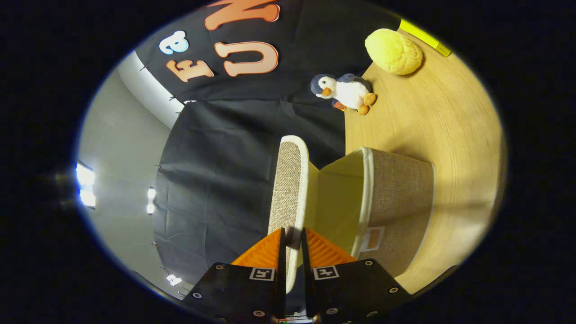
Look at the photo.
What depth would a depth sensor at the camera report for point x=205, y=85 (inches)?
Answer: 30.9 in
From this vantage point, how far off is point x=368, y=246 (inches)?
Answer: 5.1 in
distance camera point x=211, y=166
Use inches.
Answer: 36.3 in
